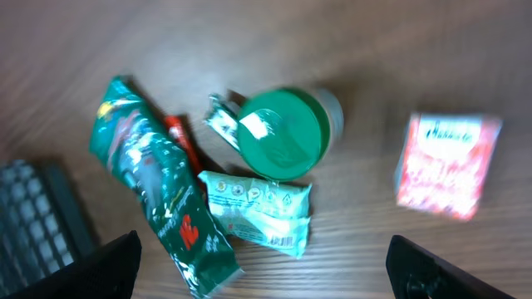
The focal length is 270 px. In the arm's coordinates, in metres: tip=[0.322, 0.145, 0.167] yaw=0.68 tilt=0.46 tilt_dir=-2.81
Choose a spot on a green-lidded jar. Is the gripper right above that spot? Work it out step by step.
Green-lidded jar: pixel (291, 117)
Spot straight below the gripper: (346, 138)
Error right in the picture ~ -0.025 m
Error up in the picture ~ 0.029 m
Picture right, in the arm's axes = (cos(yaw), sin(yaw)) = (cos(0.68), sin(0.68)) = (0.778, 0.629)
Picture up, in the arm's axes = (-sin(yaw), cos(yaw)) = (-0.629, 0.778)
Move = error right * picture right + error up * picture up = -0.025 * (0.778, 0.629) + 0.029 * (-0.629, 0.778) = (-0.038, 0.007) m
Target = tip + move = (0.322, 0.145) + (-0.038, 0.007) = (0.284, 0.152) m
Length of the move = sqrt((-0.038)**2 + 0.007**2) = 0.039 m
Lined up (within 0.02 m)? 0.039 >= 0.02, so no
